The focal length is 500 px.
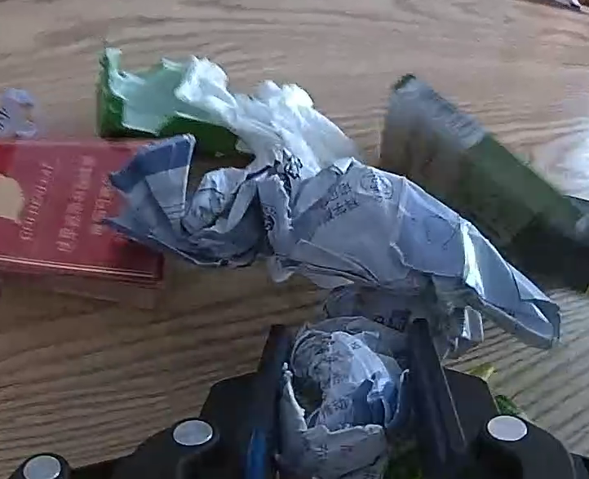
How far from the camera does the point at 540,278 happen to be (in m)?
0.152

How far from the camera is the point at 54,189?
5.76 inches

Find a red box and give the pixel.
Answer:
(32, 223)

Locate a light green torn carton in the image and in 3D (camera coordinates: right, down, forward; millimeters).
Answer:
(134, 104), at (-57, -47, 167)

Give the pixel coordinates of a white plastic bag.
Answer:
[276,117]

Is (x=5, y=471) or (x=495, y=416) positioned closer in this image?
(x=495, y=416)

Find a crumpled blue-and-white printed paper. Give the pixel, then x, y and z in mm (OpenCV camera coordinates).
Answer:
(342, 419), at (9, 35, 94)

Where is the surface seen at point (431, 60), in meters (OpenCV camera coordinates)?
(0.083, -0.110, 0.287)

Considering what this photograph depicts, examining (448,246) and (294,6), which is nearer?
(448,246)

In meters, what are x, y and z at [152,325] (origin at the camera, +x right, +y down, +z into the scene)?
(-0.046, 0.028, 0.155)

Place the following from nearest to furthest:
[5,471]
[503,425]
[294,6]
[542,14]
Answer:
[503,425] < [5,471] < [294,6] < [542,14]

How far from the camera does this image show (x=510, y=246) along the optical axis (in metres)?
0.155

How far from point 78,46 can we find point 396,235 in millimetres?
199

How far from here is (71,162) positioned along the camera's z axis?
15.3 centimetres

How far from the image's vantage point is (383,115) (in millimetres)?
242

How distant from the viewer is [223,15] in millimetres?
270

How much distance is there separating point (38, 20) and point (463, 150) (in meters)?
0.236

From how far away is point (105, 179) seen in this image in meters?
0.152

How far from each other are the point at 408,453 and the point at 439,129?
0.109 metres

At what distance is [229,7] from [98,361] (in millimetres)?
221

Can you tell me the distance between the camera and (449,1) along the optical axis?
1.162 feet
